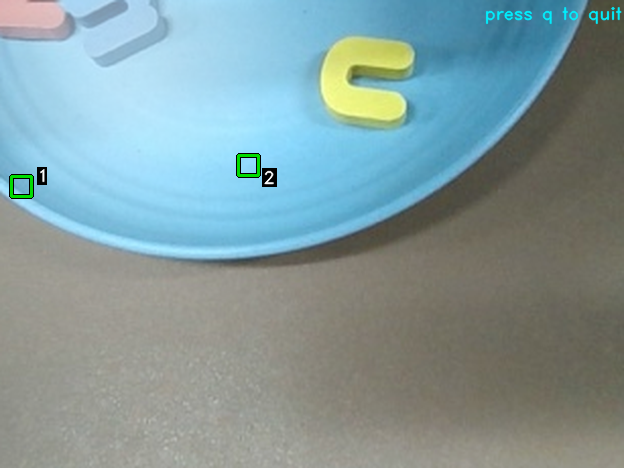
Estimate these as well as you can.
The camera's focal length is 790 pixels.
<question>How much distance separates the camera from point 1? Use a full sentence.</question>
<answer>The depth of point 1 is 20.3cm.</answer>
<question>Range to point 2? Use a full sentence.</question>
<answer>The picture puts point 2 at a depth of 21.7cm.</answer>
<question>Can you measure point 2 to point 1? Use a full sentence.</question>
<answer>The distance of point 2 from point 1 is about 6.1cm.</answer>
